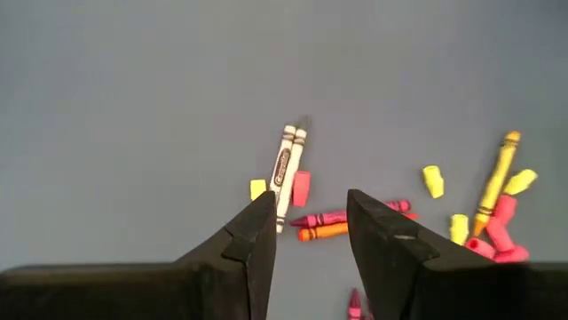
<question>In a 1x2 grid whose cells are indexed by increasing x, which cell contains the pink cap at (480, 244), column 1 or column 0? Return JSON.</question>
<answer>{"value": "column 1"}</answer>
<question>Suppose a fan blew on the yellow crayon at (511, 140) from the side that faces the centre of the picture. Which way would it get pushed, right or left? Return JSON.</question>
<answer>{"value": "right"}</answer>
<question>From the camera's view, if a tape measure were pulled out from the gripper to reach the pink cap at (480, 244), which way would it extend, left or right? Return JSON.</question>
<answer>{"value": "right"}</answer>
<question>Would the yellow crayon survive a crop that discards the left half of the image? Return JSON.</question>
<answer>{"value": "yes"}</answer>
